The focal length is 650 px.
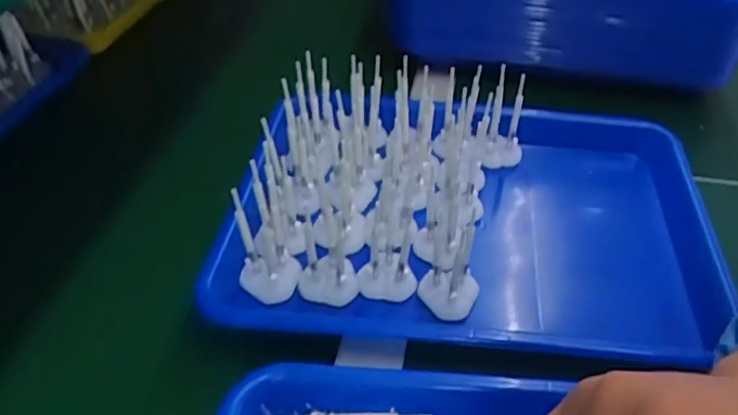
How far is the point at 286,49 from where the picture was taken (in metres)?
1.051

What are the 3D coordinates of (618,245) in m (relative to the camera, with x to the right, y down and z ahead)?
(0.185, 0.028, 0.465)

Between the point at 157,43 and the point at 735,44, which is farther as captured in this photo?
the point at 157,43

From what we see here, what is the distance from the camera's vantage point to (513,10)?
0.554 m

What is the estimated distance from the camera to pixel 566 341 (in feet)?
1.177

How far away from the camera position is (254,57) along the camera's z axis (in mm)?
1036

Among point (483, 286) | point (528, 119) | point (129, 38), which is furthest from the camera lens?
point (129, 38)

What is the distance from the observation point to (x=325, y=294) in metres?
0.406

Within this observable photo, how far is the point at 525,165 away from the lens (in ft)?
1.730

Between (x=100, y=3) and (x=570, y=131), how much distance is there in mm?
461

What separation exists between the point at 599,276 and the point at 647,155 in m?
0.152

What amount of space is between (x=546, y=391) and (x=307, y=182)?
0.221 metres

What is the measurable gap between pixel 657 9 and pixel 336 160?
32.3 cm

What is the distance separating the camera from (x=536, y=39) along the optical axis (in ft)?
1.869

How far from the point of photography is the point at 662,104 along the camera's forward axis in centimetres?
62.4

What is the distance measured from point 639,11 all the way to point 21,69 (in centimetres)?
52.6

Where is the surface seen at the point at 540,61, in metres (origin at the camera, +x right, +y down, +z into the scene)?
(0.158, -0.134, 0.589)

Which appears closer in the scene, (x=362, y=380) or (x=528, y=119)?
(x=362, y=380)

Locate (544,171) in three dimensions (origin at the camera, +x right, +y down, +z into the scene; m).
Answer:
(0.145, -0.030, 0.527)

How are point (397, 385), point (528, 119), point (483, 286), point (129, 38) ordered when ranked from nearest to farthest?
point (397, 385) → point (483, 286) → point (528, 119) → point (129, 38)

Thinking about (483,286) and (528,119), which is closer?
(483,286)

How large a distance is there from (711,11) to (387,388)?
0.454 meters

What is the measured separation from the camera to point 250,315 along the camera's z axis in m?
0.381
